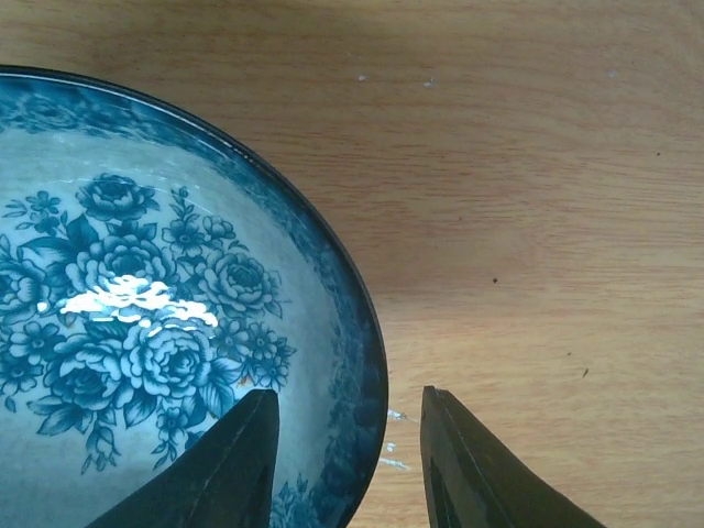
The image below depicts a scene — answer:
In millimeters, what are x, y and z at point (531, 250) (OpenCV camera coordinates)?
(60, -3, 141)

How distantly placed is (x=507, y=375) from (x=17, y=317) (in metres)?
0.15

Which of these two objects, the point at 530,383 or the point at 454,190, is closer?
the point at 454,190

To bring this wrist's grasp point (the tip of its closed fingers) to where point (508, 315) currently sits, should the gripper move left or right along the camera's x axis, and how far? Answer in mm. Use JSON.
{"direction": "right", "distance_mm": 53}

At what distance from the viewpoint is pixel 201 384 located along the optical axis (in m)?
0.12

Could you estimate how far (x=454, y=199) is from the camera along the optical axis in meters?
0.13

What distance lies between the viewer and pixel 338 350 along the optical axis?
0.10m

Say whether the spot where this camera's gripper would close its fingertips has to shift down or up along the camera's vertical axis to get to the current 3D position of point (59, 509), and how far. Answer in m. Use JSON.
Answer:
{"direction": "down", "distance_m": 0.032}

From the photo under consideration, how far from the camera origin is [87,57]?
111 millimetres

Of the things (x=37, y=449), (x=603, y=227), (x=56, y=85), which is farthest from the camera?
(x=603, y=227)

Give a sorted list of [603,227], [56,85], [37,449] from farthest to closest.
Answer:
1. [603,227]
2. [37,449]
3. [56,85]

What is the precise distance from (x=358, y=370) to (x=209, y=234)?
0.173 ft

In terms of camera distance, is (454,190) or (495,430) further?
(495,430)

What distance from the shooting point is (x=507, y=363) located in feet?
0.49

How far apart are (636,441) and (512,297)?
86 millimetres

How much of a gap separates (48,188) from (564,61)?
5.68 inches

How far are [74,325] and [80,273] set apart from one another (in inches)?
0.59

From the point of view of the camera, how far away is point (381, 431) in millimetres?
85

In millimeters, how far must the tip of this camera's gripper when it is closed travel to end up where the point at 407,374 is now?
55

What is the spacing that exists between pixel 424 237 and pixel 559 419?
0.09m

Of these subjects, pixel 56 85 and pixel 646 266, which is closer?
pixel 56 85

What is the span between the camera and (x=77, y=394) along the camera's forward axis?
0.12 m

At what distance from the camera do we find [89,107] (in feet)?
0.24

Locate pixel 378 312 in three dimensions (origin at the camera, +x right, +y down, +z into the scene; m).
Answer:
(0.010, 0.017, 0.139)

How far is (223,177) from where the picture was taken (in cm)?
9.0

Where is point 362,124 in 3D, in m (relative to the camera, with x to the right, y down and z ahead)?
(0.004, -0.039, 0.124)

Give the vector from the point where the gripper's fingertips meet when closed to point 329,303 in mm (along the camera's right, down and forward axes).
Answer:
(-5, -24, 1)
